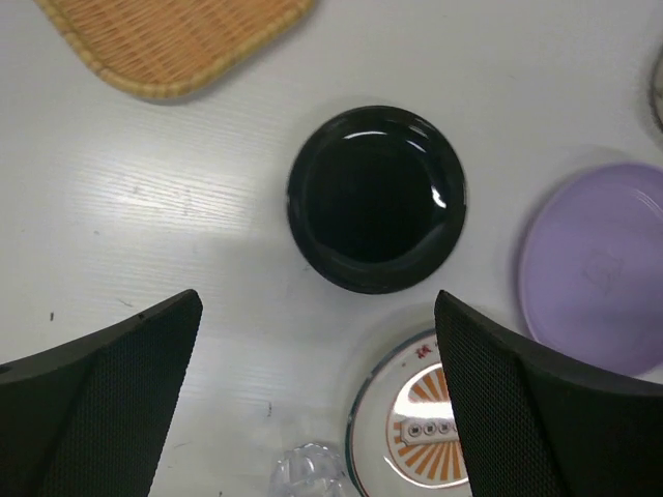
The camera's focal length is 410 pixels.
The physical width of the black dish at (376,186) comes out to 0.145 meters.
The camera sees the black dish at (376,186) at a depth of 0.329 meters.
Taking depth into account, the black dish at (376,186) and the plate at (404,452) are 0.237 meters apart.
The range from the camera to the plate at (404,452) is 0.363 meters.
